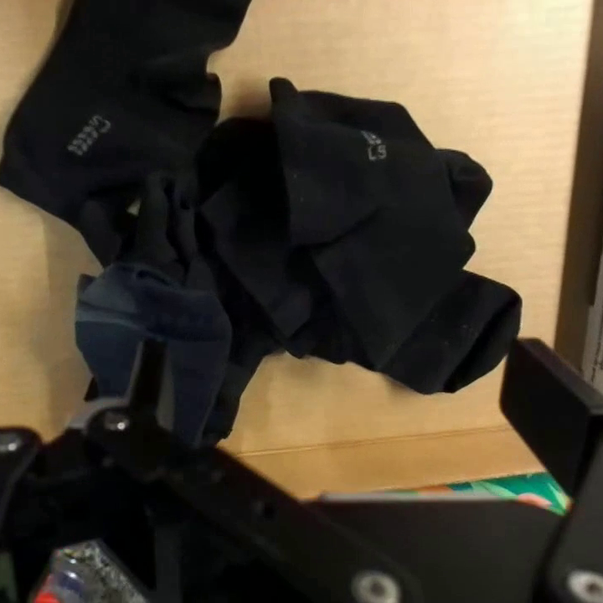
Q: The smaller-looking sock at x=456, y=346 width (cm)? Spell it out.
A: Five centimetres
Q: I'm curious how long the smaller-looking sock at x=456, y=346 is. [cm] Spell it out.
A: Eight centimetres
